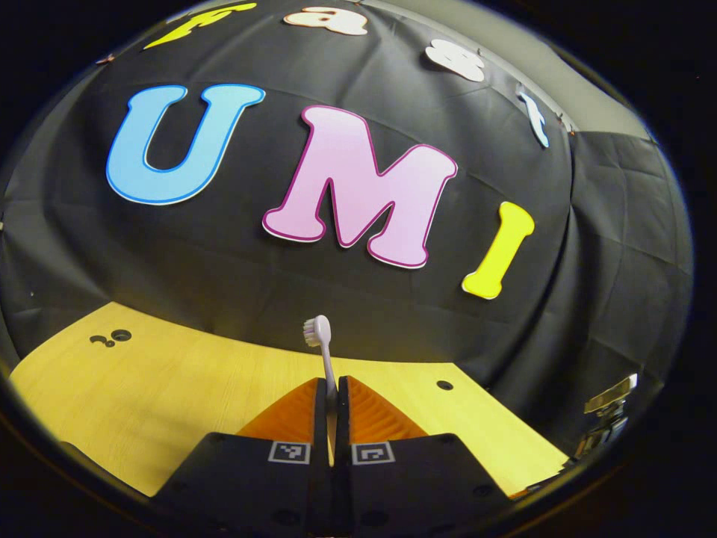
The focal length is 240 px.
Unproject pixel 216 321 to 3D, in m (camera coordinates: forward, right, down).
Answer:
(0.474, -0.327, 0.139)

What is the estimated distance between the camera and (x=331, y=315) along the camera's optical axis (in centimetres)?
52.7

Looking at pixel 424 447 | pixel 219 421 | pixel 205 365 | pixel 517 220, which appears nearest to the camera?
pixel 424 447

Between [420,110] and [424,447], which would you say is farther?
[420,110]

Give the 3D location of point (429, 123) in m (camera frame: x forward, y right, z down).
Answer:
(0.426, 0.166, -0.367)

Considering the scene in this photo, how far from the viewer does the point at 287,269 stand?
46.6cm

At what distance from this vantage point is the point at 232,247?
0.419m

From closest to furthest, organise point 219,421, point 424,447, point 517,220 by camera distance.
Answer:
point 424,447 → point 219,421 → point 517,220

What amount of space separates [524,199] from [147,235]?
96.1 centimetres

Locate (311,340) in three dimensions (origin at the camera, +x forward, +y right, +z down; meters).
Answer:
(0.158, -0.032, 0.057)

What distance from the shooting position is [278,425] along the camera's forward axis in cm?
7.7

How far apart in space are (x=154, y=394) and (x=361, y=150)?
2.080ft

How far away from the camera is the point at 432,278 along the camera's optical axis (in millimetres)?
554

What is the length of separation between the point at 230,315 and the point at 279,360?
0.543ft

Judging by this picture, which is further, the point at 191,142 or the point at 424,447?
the point at 191,142

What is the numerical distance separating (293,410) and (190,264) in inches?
17.99

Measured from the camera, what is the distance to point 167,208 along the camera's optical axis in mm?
343

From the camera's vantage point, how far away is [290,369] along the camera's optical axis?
47.9 cm

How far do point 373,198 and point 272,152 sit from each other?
0.221 m

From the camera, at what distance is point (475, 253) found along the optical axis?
56.2 centimetres

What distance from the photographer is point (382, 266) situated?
512 mm

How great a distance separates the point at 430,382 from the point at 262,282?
524mm
